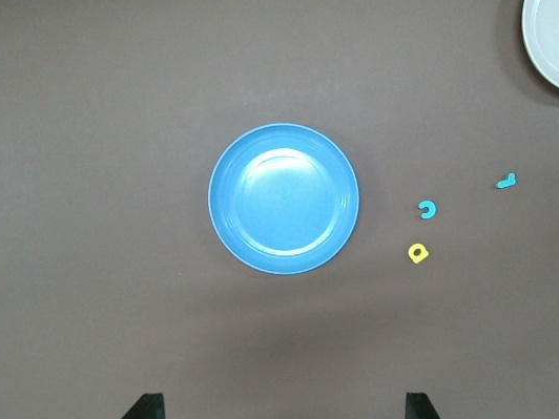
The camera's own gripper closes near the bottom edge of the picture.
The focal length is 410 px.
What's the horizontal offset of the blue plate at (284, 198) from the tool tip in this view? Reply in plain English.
My estimate is 0.028 metres left.

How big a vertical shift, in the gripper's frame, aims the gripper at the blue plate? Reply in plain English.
0.094 metres up in the wrist view.

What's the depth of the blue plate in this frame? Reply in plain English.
It's 0.551 metres away.

